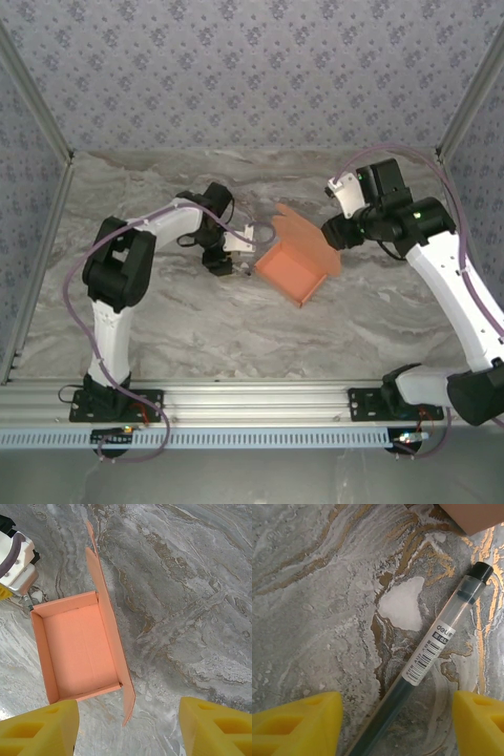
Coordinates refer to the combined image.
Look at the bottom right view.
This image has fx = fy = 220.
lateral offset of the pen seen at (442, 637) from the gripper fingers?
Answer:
right by 17 millimeters
